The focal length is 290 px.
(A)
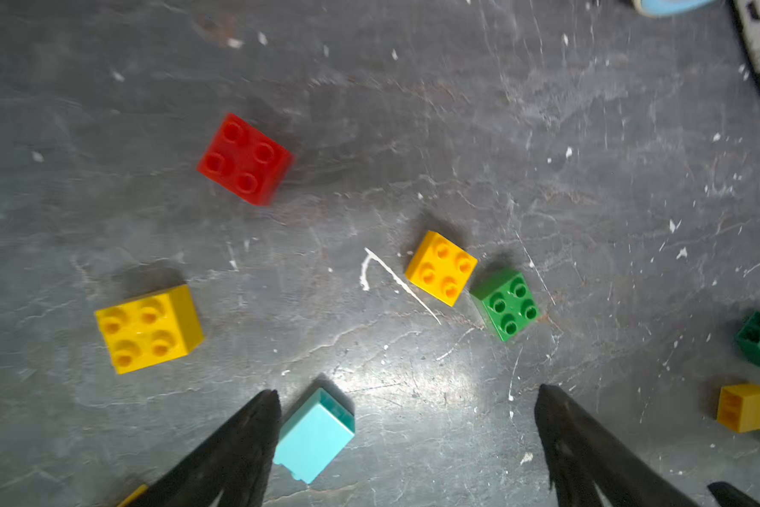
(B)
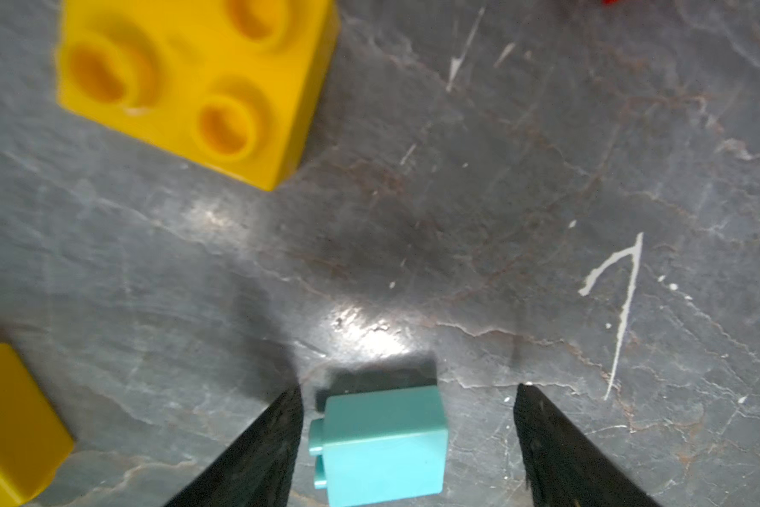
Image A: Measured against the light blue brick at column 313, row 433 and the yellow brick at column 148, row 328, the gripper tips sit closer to the light blue brick.
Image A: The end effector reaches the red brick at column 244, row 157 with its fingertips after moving 8 cm left, 6 cm up and 8 cm forward.
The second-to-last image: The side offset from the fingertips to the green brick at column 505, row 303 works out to 6 cm right.
